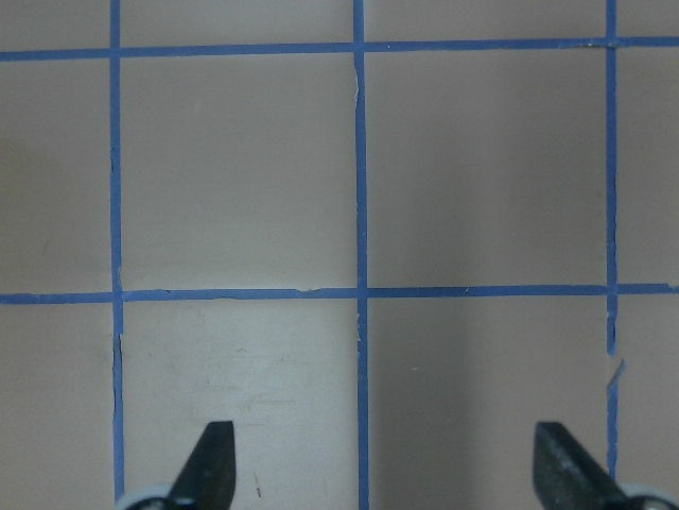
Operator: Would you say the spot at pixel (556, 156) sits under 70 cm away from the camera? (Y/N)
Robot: Y
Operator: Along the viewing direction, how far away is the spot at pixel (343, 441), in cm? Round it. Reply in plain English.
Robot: The distance between the lens and the spot at pixel (343, 441) is 48 cm.
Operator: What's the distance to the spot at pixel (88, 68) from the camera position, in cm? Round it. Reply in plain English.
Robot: Measured from the camera, the spot at pixel (88, 68) is 48 cm away.
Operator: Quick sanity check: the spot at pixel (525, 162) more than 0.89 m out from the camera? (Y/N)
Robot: N
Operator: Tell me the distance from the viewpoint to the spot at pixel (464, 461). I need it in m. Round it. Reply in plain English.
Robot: From the lens, the spot at pixel (464, 461) is about 0.48 m away.
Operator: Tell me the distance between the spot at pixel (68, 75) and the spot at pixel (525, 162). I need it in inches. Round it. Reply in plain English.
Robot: The vector from the spot at pixel (68, 75) to the spot at pixel (525, 162) has a length of 18 in.
